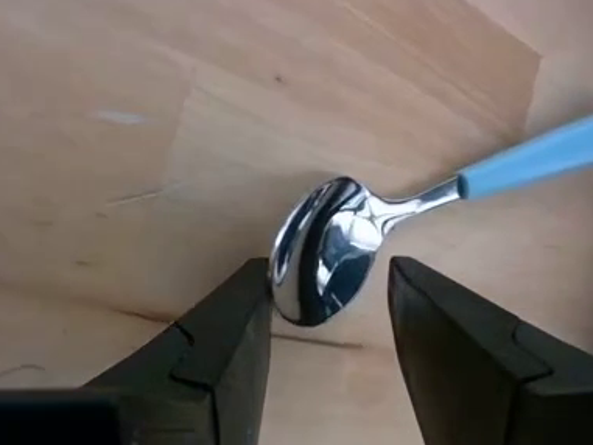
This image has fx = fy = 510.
From the viewpoint of this photo, the blue-handled spoon at <497, 173> is one hundred fifty-four millimetres away.
Of pixel <252, 196> and pixel <357, 385>, the more distant from the viewpoint is pixel <357, 385>.
Along the camera's viewing axis, pixel <514, 187> is one hundred sixty millimetres out.
Between pixel <333, 280> and pixel <578, 126>, the one that lies farther from the camera is pixel <578, 126>.
The segment joining pixel <514, 187> and the blue-handled spoon at <497, 173> has a length of eleven millimetres.
Of pixel <466, 378> and pixel <290, 129>, the camera is closer to pixel <466, 378>.
